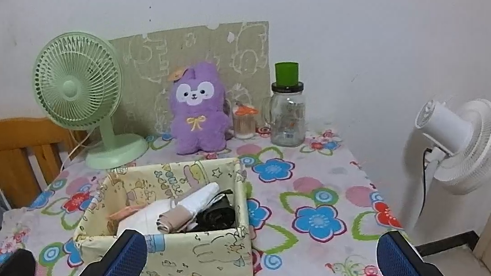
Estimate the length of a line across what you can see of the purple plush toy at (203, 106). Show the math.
True span ≈ 12.5 cm
Edge pixels: (170, 109), (223, 105)
Apparent span = √((223 − 170)² + (109 − 105)²) = 53 px
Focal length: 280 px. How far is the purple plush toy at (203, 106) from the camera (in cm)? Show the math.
Depth = focal length × true span / apparent span = 280 × 12.5 / 53 = 66.0 cm
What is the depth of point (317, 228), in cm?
39.0
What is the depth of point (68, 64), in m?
0.430
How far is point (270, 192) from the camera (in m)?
0.476
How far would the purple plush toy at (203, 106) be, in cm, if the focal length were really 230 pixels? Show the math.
Depth = focal length × true span / apparent span = 230 × 12.5 / 53 = 54.2 cm
